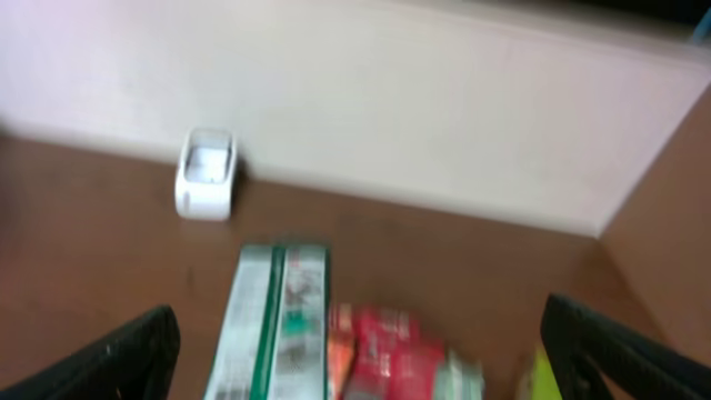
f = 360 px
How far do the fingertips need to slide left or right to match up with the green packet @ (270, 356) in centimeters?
About 9.8 centimeters to the left.
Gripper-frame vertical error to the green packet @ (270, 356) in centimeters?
Moving 27.5 centimeters down aligns it.
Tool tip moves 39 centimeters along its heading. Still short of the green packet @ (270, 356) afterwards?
no
